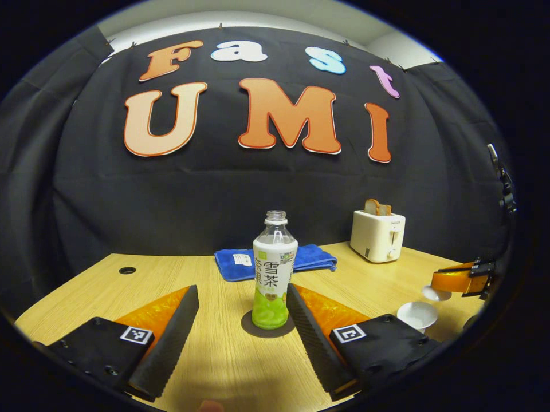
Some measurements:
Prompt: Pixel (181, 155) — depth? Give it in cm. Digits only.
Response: 52.4

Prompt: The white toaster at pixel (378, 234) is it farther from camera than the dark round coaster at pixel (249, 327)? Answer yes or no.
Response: yes

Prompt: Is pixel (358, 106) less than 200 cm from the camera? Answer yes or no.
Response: yes

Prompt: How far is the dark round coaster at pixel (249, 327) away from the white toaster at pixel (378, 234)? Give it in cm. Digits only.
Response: 48.9

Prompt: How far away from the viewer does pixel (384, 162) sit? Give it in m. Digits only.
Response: 0.743

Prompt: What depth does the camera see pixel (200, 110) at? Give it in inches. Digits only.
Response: 20.4

